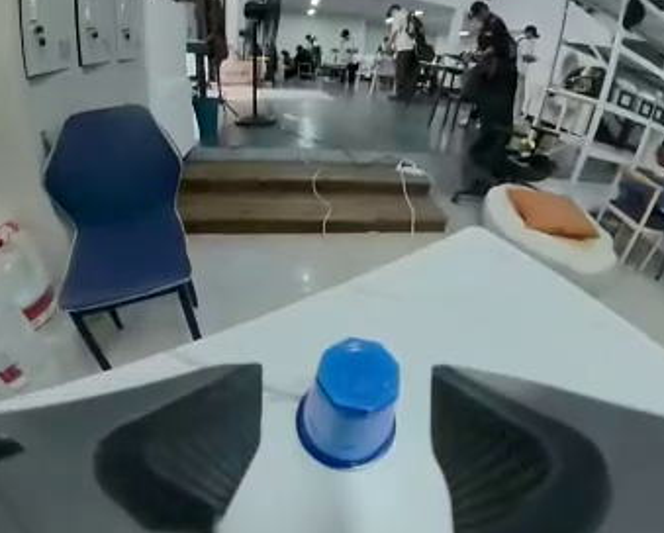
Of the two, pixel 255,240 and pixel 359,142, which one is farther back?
Pixel 359,142, I'd say.
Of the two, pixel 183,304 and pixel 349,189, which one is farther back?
Pixel 349,189, I'd say.
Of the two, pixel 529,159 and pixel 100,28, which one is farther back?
Pixel 529,159, I'd say.
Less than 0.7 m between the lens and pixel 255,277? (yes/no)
No.
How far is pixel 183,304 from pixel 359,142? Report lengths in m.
My estimate is 2.1 m.
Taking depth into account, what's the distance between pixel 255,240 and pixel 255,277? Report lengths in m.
Around 0.3 m.
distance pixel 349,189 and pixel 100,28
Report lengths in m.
They're about 1.6 m apart.
